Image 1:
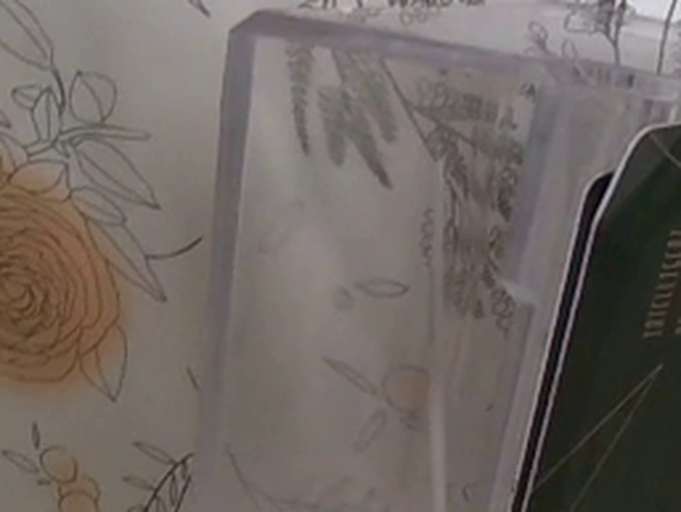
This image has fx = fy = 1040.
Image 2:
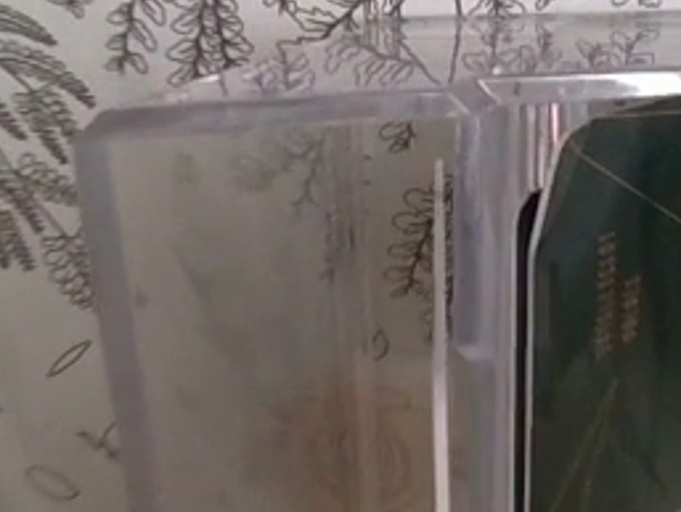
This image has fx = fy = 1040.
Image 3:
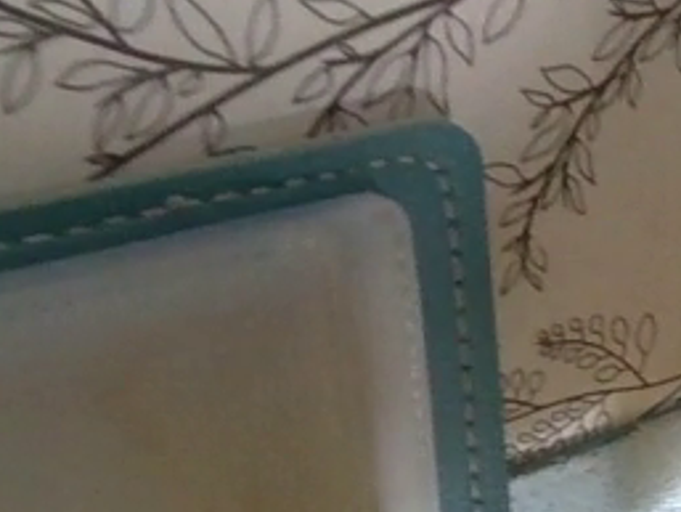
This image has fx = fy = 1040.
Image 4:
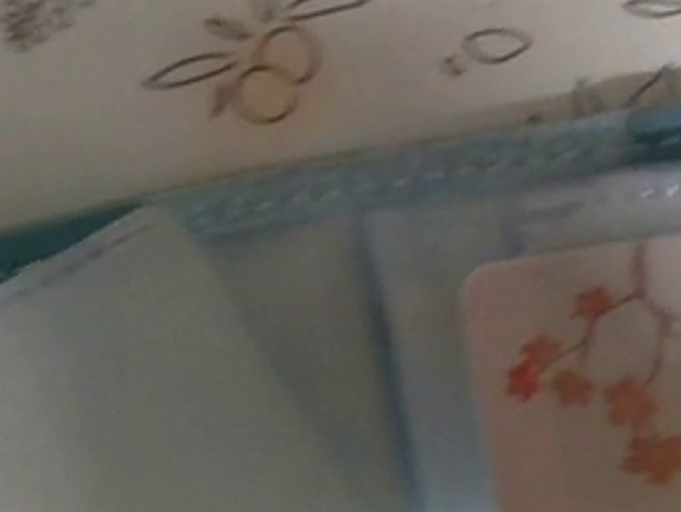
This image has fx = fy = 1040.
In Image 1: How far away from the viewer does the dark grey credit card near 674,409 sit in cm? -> 13.2 cm
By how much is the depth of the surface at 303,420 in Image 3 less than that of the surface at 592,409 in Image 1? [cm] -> 3.3 cm
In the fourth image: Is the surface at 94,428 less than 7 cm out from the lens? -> no
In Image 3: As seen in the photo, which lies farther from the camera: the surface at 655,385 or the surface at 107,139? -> the surface at 655,385
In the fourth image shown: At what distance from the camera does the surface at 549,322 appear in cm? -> 8.7 cm
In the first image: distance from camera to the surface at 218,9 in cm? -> 17.4 cm
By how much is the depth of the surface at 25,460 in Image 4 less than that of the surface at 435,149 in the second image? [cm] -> 4.4 cm
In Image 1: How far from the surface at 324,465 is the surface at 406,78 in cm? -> 7.2 cm
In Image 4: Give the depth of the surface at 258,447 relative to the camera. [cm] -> 9.8 cm
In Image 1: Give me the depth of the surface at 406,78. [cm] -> 16.4 cm
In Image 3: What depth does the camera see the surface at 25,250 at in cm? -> 8.3 cm
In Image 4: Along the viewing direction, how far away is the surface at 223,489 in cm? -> 9.9 cm
